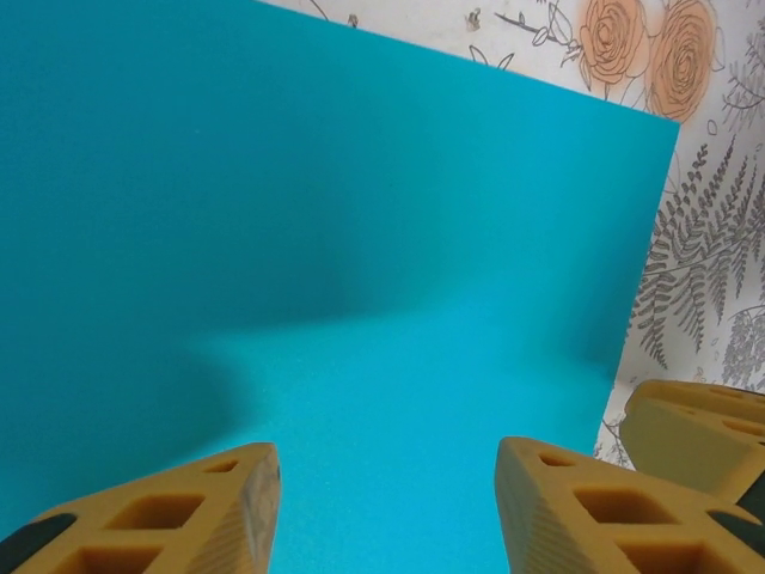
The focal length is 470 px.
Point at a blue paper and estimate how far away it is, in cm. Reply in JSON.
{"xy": [354, 248], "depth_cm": 10.5}
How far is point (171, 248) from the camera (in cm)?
8.5
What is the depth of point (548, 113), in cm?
12.5
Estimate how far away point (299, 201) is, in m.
0.095
